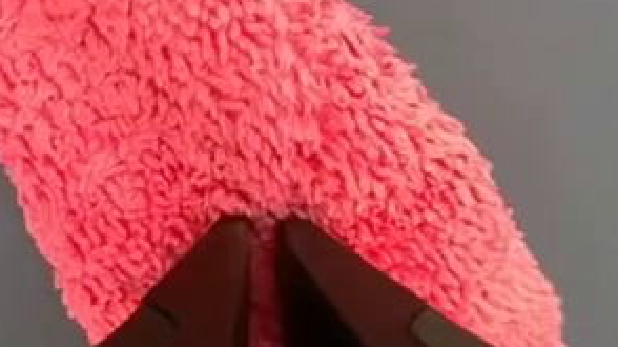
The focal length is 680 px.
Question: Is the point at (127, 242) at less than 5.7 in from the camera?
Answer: Yep

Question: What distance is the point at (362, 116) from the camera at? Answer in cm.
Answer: Approximately 11.5 cm

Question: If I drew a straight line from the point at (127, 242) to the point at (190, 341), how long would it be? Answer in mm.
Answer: Approximately 51 mm

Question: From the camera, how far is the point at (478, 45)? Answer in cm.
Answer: Approximately 15.1 cm

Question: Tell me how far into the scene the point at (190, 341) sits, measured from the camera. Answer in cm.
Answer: Approximately 6.7 cm

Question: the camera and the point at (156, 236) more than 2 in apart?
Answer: Yep

